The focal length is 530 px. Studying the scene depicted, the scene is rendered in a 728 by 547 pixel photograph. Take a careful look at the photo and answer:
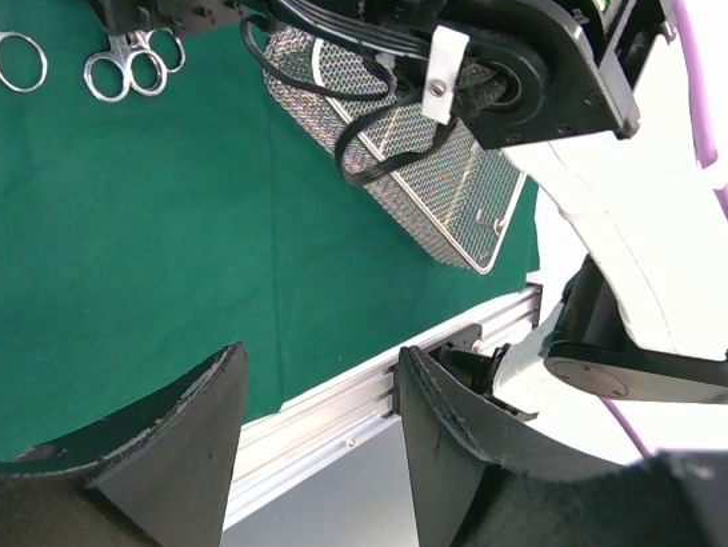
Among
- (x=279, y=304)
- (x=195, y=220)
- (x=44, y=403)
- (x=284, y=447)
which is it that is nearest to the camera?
(x=44, y=403)

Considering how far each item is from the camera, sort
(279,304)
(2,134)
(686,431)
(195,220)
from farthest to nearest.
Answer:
(686,431), (279,304), (195,220), (2,134)

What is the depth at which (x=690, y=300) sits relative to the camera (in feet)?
0.875

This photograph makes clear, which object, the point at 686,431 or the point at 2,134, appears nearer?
the point at 2,134

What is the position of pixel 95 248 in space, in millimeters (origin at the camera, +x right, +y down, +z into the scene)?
(-174, -16, 332)

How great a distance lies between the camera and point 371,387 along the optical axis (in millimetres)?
594

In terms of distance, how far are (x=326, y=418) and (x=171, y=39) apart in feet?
1.227

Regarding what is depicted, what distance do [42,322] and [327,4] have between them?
0.256 m

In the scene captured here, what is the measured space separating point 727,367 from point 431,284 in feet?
1.247

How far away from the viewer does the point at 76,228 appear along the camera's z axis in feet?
1.054

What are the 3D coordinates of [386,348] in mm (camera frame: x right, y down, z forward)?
(25, 86, 596)

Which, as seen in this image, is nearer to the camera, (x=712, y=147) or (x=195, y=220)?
(x=712, y=147)

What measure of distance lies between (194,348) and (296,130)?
0.198 m

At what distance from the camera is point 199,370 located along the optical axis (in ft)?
0.382

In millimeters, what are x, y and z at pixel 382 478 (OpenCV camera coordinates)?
(22, 255, 644)

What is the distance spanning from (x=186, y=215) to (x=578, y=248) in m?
0.686

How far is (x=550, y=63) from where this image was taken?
0.171m

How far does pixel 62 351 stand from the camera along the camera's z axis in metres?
0.325

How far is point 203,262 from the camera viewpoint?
39.5 centimetres

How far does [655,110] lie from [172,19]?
0.723 feet

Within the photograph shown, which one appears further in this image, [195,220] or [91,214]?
[195,220]

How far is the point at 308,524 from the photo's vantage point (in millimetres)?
549

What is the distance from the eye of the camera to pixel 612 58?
17.6 cm
